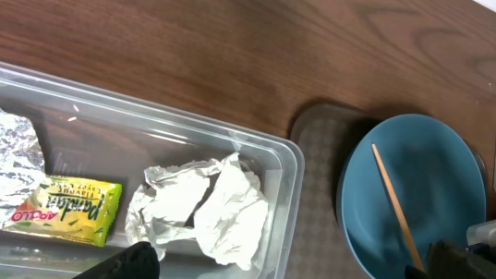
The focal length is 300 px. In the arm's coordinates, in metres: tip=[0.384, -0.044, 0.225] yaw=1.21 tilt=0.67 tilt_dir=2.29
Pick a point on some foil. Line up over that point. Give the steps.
Foil: pixel (18, 156)
Where the gripper would land: (214, 211)
Error right in the picture: about -0.161 m
Error up in the picture: about 0.047 m
Picture right, in the arm's axes = (cos(yaw), sin(yaw)) = (cos(1.21), sin(1.21)) = (0.353, 0.936)
Picture up, in the arm's axes = (-sin(yaw), cos(yaw)) = (-0.936, 0.353)
Move = error right * picture right + error up * picture up = -0.161 * (0.353, 0.936) + 0.047 * (-0.936, 0.353) = (-0.101, -0.134) m
Goal = tip + move = (0.384, -0.044) + (-0.101, -0.134) = (0.283, -0.178) m
Length of the move = sqrt((-0.101)^2 + (-0.134)^2) = 0.168 m
Lined up to begin with (within 0.02 m)? 0.168 >= 0.02, so no
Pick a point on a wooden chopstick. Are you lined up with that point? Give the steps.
Wooden chopstick: pixel (405, 230)
Where the gripper would land: (214, 211)
Error right in the picture: about 0.234 m
Error up in the picture: about -0.028 m
Picture right, in the arm's axes = (cos(yaw), sin(yaw)) = (cos(1.21), sin(1.21)) = (0.353, 0.936)
Picture up, in the arm's axes = (-sin(yaw), cos(yaw)) = (-0.936, 0.353)
Move = error right * picture right + error up * picture up = 0.234 * (0.353, 0.936) + (-0.028) * (-0.936, 0.353) = (0.109, 0.209) m
Goal = tip + move = (0.384, -0.044) + (0.109, 0.209) = (0.493, 0.165) m
Length of the move = sqrt(0.109^2 + 0.209^2) = 0.236 m
Lined up (within 0.02 m)? 0.236 >= 0.02, so no
